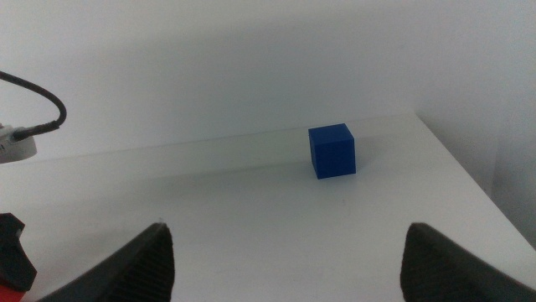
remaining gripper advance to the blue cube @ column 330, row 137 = 348 mm
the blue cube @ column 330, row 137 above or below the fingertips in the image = above
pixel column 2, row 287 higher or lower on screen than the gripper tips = lower
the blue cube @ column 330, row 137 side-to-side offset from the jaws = right 69 mm
